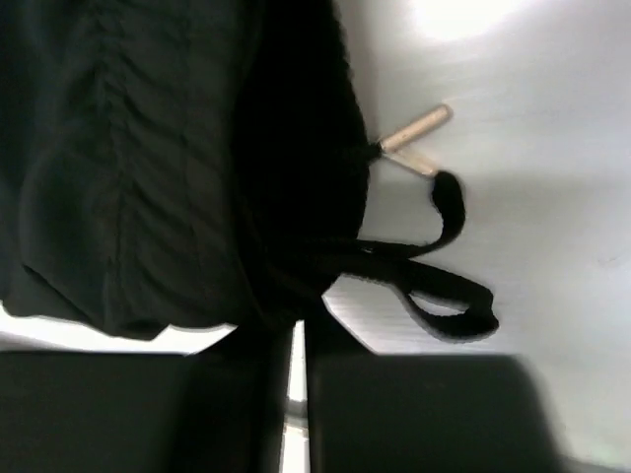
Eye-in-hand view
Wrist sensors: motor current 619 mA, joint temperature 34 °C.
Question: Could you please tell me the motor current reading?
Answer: It's 619 mA.

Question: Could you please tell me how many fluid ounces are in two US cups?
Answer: Two US cups hold 16 US fluid ounces.

Question: From where this photo was taken, how far away is the spot near (434, 296)? Report lengths in centimeters.
Answer: Looks like 14.0 cm.

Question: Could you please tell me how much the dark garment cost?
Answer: I'm sorry, but the garment's price can't be told from the photo.

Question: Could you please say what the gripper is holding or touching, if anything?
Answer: It appears to be the dark fabric.

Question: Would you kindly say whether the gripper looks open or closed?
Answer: The gripper looks closed or nearly closed, with its two dark fingers very near each other.

